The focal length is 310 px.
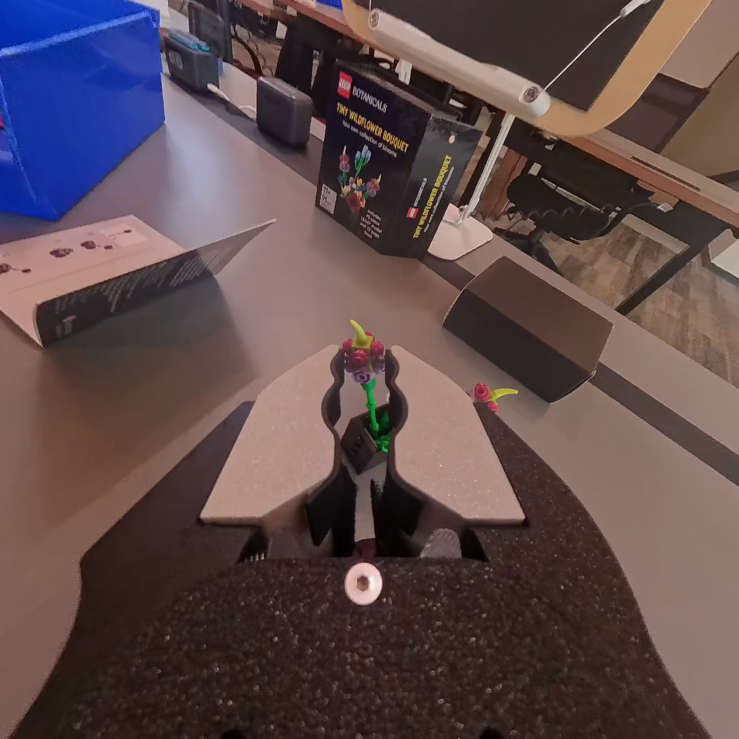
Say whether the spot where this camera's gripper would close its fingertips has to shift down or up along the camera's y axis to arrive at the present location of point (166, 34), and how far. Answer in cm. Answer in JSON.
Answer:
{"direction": "up", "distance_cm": 50.3}

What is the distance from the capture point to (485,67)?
0.29 meters

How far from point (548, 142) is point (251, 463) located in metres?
1.88

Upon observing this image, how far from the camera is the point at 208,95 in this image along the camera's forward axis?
1.663ft

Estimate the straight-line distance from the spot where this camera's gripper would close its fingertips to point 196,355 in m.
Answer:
0.13

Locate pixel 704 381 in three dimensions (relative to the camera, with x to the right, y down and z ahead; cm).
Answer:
(40.5, 1.4, 37.5)

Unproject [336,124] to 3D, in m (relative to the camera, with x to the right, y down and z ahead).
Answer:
(-0.033, -0.245, 0.310)

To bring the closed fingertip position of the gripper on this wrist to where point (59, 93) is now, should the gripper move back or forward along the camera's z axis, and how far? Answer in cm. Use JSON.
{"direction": "forward", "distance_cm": 7.8}

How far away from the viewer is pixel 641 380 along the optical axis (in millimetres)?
338

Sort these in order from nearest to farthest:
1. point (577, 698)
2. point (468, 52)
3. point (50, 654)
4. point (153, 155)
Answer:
1. point (577, 698)
2. point (50, 654)
3. point (468, 52)
4. point (153, 155)

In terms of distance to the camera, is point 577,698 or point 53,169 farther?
point 53,169

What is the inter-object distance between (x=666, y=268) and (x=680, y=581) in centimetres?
180.2

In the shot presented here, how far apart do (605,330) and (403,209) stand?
22.3cm

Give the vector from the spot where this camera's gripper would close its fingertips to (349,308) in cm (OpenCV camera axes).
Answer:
(-1.6, -4.7, 13.5)

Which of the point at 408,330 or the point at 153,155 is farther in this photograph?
the point at 153,155

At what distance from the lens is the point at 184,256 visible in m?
0.16

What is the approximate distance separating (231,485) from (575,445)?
10.69 inches

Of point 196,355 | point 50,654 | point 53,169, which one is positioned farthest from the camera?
point 53,169

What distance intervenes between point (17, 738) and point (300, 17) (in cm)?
249.7

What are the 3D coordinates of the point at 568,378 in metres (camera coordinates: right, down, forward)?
(0.161, 0.007, 0.250)

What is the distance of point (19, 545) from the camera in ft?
0.43

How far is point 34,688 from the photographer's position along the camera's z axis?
109 millimetres

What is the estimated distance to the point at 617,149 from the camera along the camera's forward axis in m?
1.16

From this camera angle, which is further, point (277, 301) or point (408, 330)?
point (408, 330)

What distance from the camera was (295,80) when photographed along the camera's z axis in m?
2.14

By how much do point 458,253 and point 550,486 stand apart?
37.8 centimetres

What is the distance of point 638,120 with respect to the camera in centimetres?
154.1
